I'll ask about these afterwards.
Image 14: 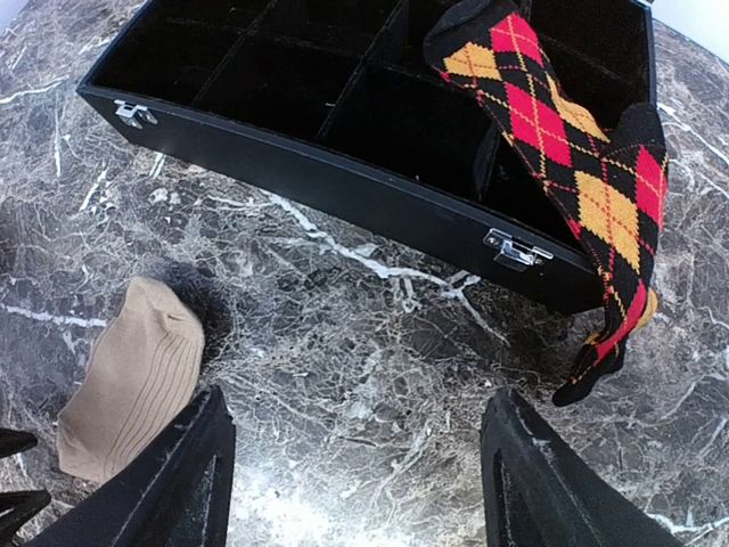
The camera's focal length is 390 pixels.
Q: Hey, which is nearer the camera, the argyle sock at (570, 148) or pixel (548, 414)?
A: argyle sock at (570, 148)
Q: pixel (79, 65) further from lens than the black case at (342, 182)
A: yes
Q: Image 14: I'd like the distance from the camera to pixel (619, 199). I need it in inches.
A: 6.2
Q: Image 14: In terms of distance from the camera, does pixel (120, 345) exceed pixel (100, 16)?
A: no
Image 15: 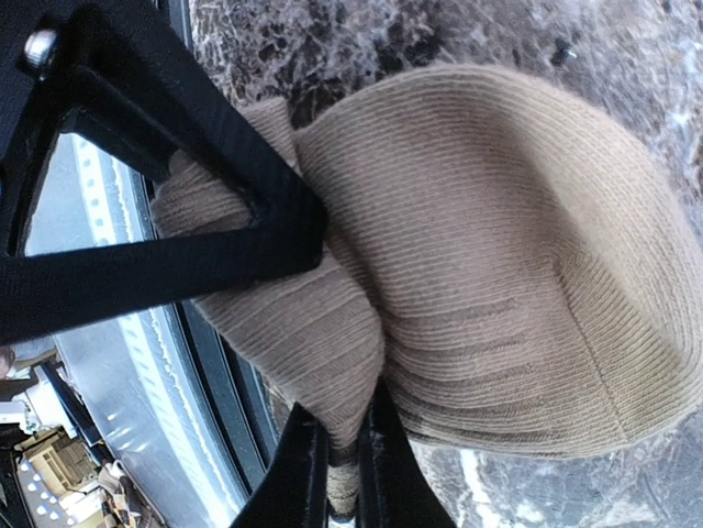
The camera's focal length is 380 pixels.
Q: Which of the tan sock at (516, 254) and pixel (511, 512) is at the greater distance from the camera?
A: pixel (511, 512)
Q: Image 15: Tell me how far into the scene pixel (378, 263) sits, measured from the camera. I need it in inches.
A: 2.9
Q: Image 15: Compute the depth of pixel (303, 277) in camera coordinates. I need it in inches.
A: 2.9
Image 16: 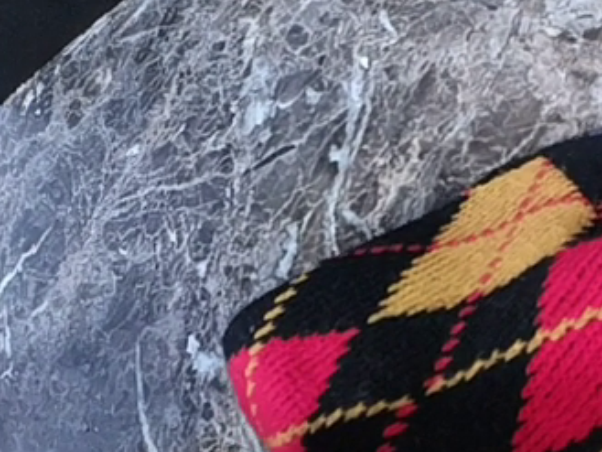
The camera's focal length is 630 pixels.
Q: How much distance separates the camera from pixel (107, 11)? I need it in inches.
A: 11.5
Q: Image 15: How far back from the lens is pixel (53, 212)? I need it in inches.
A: 9.4
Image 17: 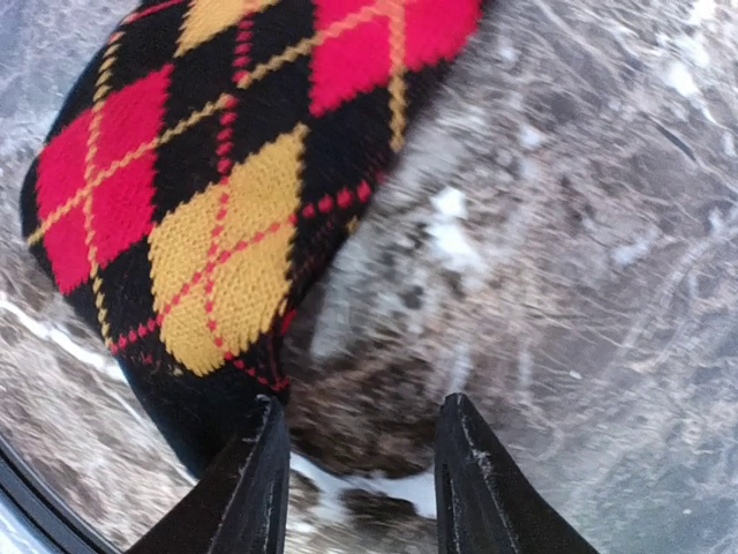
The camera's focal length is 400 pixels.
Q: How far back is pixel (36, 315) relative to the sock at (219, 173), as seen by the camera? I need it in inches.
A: 1.0
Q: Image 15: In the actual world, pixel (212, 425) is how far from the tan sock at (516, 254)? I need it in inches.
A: 6.6
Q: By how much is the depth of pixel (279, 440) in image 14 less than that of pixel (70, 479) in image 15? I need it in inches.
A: 106.6
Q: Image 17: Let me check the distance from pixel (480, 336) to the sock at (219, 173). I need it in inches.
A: 2.7
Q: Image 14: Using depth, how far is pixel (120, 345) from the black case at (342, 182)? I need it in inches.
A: 7.0
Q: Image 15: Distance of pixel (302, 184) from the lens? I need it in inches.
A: 2.8
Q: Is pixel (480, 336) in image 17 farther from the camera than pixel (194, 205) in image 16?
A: no
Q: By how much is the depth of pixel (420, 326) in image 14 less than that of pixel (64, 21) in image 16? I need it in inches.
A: 2.7
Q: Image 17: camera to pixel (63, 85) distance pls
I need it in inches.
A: 3.6
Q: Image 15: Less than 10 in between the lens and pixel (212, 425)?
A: yes
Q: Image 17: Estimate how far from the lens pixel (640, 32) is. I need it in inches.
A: 2.8
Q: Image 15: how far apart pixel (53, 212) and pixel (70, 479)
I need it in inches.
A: 177.4
